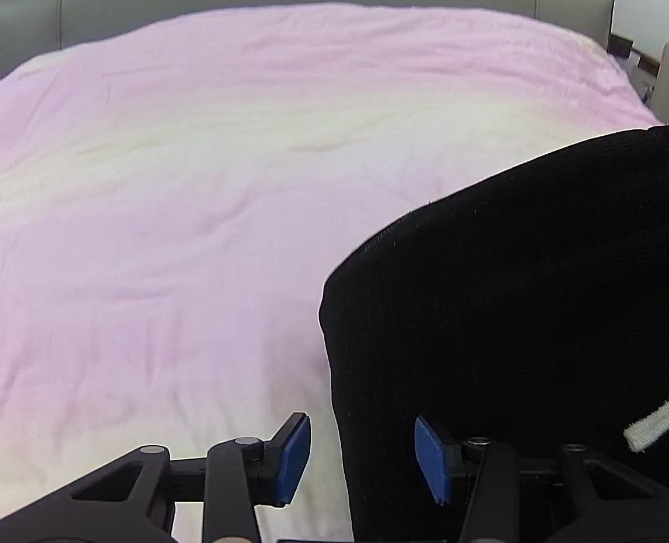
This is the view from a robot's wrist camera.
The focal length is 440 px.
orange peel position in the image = no orange peel visible
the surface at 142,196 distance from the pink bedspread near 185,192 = 49 millimeters
